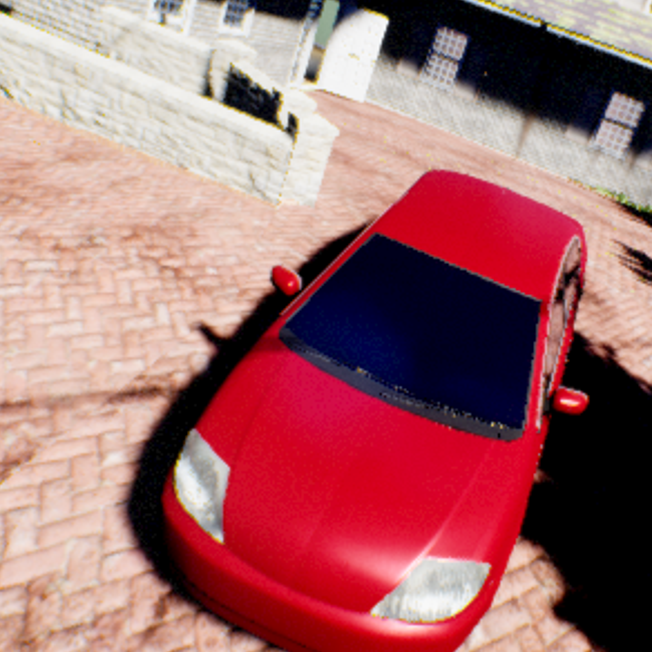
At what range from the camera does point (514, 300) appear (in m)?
4.62

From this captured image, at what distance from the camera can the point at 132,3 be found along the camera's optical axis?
1165 cm

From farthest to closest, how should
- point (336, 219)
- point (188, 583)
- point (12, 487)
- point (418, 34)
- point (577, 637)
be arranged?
point (418, 34) > point (336, 219) > point (12, 487) > point (577, 637) > point (188, 583)

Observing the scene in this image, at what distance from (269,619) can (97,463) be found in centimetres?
172

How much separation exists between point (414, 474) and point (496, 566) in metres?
0.66

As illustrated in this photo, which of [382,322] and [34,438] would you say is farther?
[34,438]

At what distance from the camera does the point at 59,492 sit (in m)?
4.68

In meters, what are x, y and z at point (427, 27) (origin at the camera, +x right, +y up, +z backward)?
(2.79, 8.09, -18.62)

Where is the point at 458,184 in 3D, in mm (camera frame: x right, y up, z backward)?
(1113, 1177, -5726)

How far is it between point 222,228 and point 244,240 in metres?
0.25

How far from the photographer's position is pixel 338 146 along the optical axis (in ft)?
38.3

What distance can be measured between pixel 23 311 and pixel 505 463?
3.74m

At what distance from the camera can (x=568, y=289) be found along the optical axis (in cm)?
540

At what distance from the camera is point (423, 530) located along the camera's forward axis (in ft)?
12.1

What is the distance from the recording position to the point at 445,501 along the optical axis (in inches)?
149

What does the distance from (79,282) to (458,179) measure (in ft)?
10.4

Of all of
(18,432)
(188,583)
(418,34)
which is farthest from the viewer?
(418,34)

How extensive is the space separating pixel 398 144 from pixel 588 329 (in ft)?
26.6

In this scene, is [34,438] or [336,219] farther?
[336,219]

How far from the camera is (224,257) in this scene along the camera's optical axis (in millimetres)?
6924

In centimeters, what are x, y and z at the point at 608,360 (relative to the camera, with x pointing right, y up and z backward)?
(296, -36, -710)

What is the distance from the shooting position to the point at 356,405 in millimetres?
4140

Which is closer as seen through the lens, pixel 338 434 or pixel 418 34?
pixel 338 434
